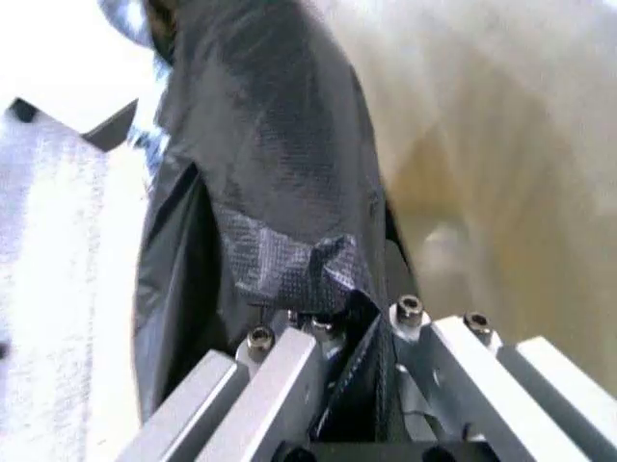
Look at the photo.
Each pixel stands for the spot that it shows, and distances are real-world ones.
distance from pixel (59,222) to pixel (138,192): 27.3 centimeters
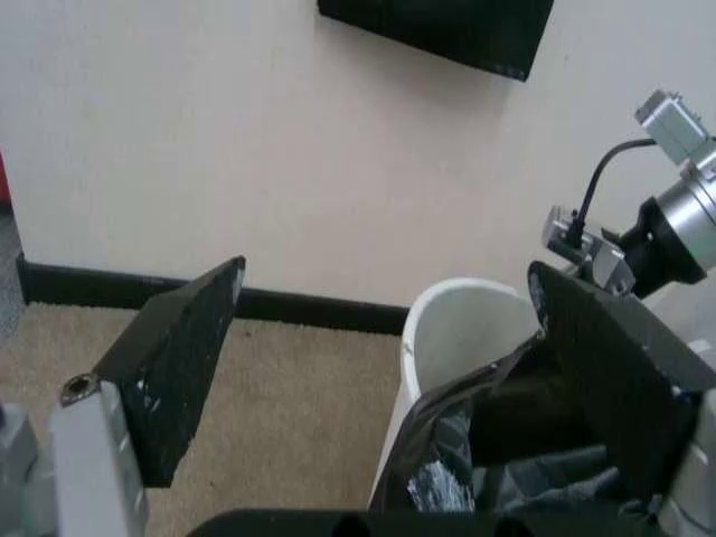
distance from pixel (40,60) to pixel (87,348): 30.0 centimeters
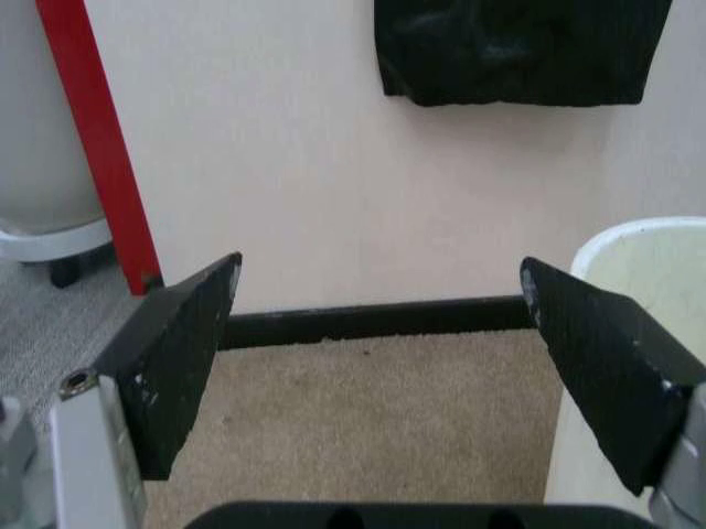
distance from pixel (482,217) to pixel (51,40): 74.2 centimeters
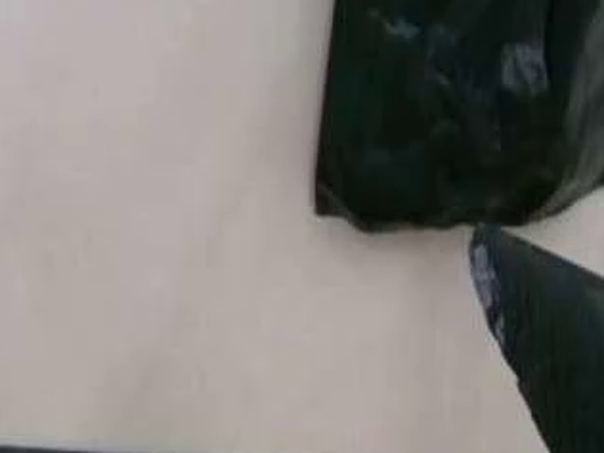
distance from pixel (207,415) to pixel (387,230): 27.4 centimeters
